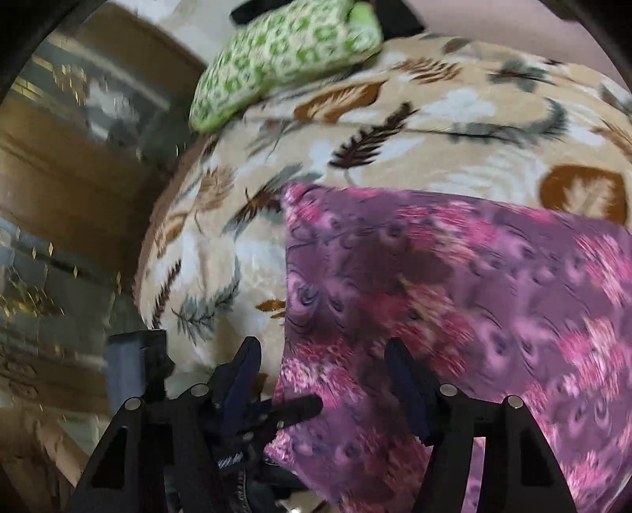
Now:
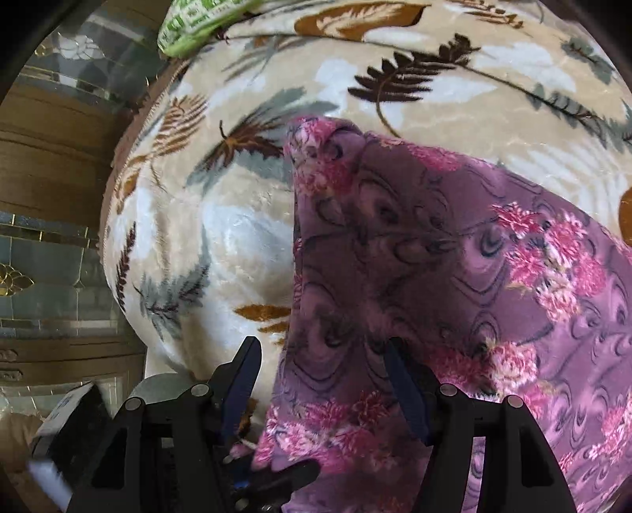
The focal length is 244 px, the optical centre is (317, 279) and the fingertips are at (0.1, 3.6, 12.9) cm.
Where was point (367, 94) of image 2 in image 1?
[340, 164]
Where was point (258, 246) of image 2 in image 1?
[272, 263]
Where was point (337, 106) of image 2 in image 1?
[321, 175]
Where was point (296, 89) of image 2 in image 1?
[297, 164]
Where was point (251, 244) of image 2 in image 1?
[268, 262]
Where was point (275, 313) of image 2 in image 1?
[282, 304]
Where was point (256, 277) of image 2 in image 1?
[271, 282]
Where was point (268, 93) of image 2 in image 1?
[278, 168]
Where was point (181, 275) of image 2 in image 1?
[217, 291]
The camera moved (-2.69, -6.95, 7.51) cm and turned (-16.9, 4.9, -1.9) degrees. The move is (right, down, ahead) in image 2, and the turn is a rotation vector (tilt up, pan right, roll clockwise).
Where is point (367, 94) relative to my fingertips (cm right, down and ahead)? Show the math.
In image 1: (340, 164)
Lens distortion: too large to triangulate
Depth by eye ≈ 14.9 cm
Right of the camera ≈ 4.0 cm
Down from the camera ≈ -14.7 cm
From the fingertips = (right, down, depth) - fingertips = (4.0, -14.7, 14.9) - (0.1, 3.6, 12.9) = (3.9, -18.3, 2.0) cm
Between the fingers? no
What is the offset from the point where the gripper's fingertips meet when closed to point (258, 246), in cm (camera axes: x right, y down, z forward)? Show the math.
In image 1: (272, 263)
Lens distortion: small
Corrected for the turn = (272, 263) rotated by (16.9, -4.9, 1.9) degrees = (248, 184)
Parallax in y = 184 - 246 = -62 px
Pixels from centre = 184 - 279 = -95 px
Depth = (focal length × move down - pixels from centre × move ahead) / parallax = (244 × (-6.95) - (-95) × 7.51) / (-62) = (-1695.8 - (-713.45)) / (-62) = -982.35 / (-62) = 15.8 cm
Right of the camera ≈ -4.0 cm
Down from the camera ≈ -2.3 cm
From the fingertips = (right, down, depth) - fingertips = (-4.0, -2.3, 15.8) - (0.1, 3.6, 12.9) = (-4.1, -5.9, 2.9) cm
Between the fingers? no
